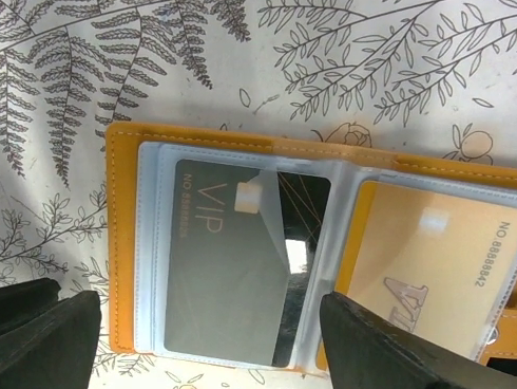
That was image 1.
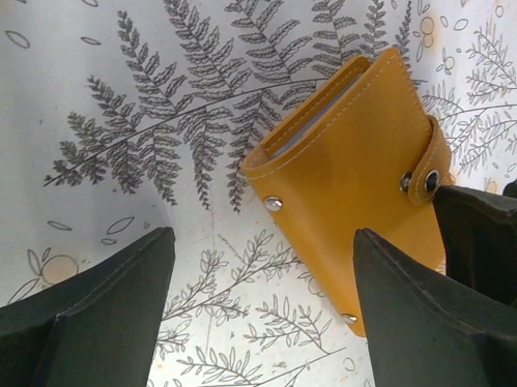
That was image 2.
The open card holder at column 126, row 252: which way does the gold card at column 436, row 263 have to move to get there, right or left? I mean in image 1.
left
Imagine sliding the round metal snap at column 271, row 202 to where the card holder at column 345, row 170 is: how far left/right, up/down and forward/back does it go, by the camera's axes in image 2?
1.1 inches to the right, 0.5 inches up, 0.3 inches forward
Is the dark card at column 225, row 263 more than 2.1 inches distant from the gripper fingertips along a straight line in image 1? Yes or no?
no
